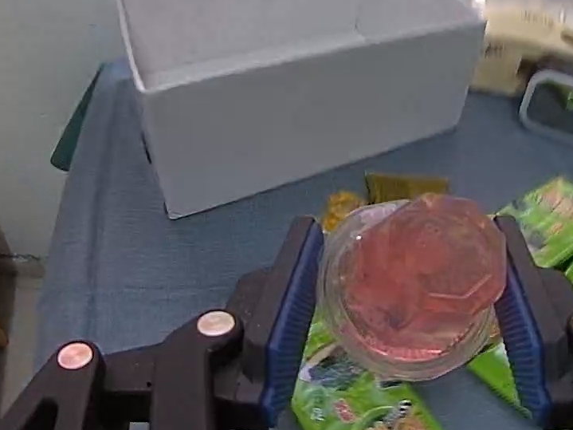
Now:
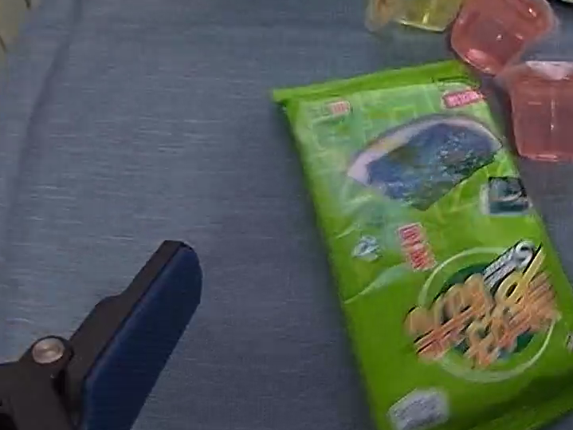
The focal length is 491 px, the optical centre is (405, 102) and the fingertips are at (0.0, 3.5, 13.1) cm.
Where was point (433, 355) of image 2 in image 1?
out of view
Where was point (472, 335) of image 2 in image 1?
out of view
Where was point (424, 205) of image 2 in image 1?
[345, 388]
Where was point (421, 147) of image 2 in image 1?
[337, 357]
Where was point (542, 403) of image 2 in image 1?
out of view
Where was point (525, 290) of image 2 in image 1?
[408, 425]
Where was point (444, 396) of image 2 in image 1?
out of view
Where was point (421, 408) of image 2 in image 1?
out of view
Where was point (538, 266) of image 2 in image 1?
[413, 412]
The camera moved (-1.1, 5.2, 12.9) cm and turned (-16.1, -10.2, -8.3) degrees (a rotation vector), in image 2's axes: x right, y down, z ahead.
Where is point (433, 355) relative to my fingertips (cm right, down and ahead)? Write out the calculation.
In image 1: out of view, so can't triangulate
Estimated depth ≈ 12.9 cm
Right of the camera ≈ 0.8 cm
Down from the camera ≈ 7.3 cm
From the fingertips = (right, down, depth) - fingertips = (0.8, 7.3, 12.9) - (0.0, 3.5, 13.1) = (0.8, 3.8, -0.2) cm
Would closing now pinch that exact spot? no
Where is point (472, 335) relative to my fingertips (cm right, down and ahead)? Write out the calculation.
In image 1: out of view, so can't triangulate
Estimated depth ≈ 13.4 cm
Right of the camera ≈ 2.0 cm
Down from the camera ≈ 6.9 cm
From the fingertips = (right, down, depth) - fingertips = (2.0, 6.9, 13.4) - (0.0, 3.5, 13.1) = (2.0, 3.4, 0.3) cm
Would closing now pinch that exact spot? no
